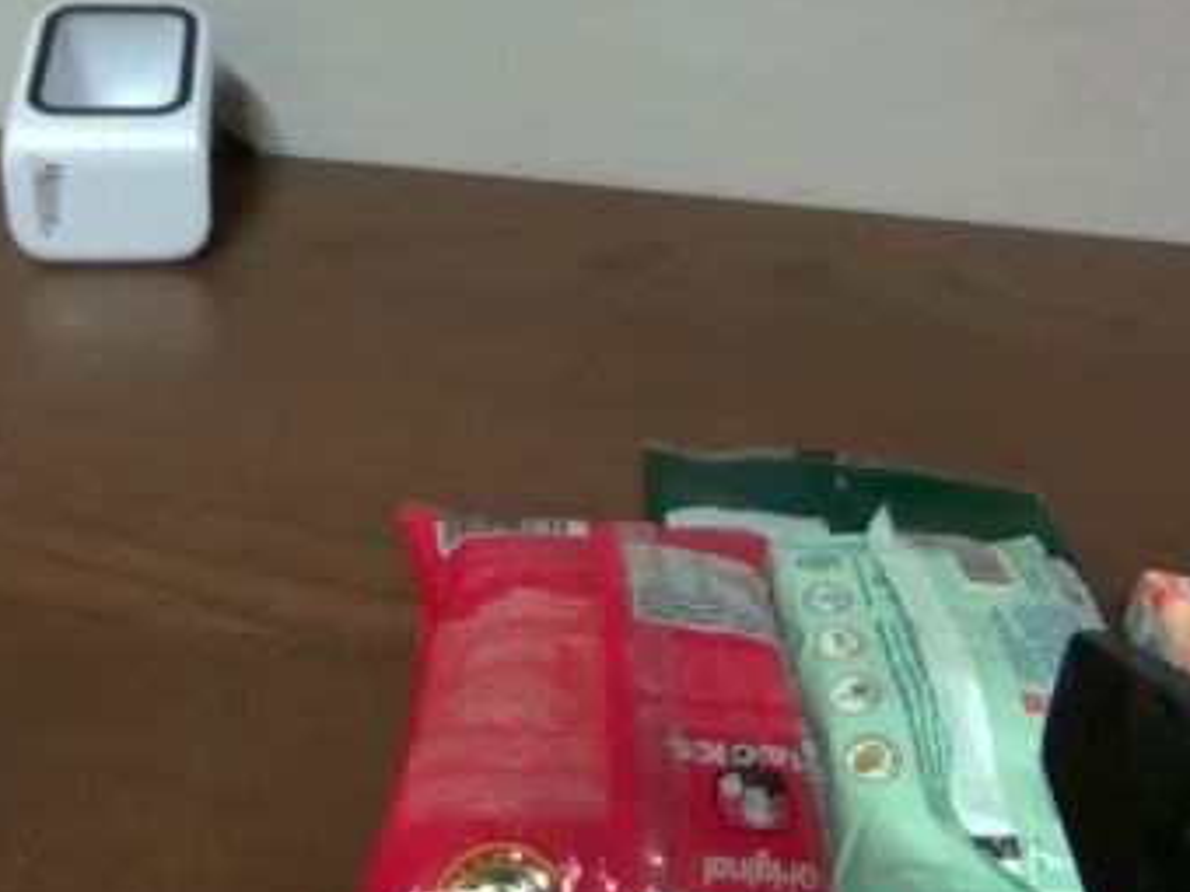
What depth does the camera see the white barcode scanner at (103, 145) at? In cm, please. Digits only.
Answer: 48.1
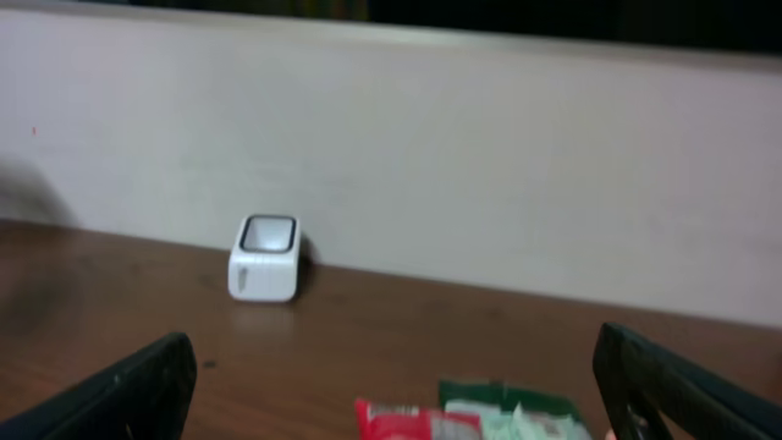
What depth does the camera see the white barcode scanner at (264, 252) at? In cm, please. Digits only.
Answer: 52.5
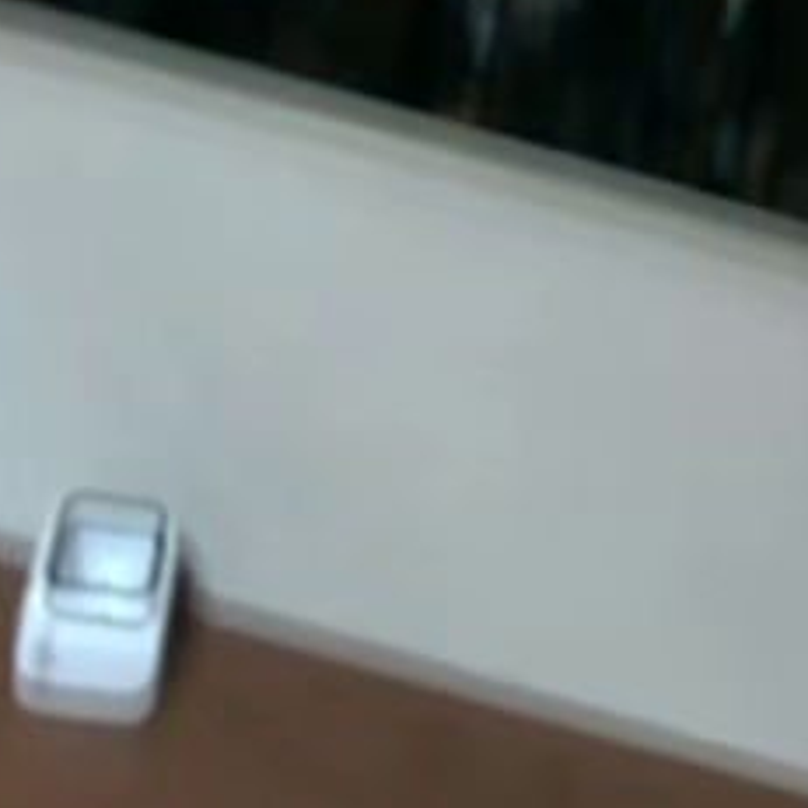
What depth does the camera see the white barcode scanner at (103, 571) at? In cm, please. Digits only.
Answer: 74.5
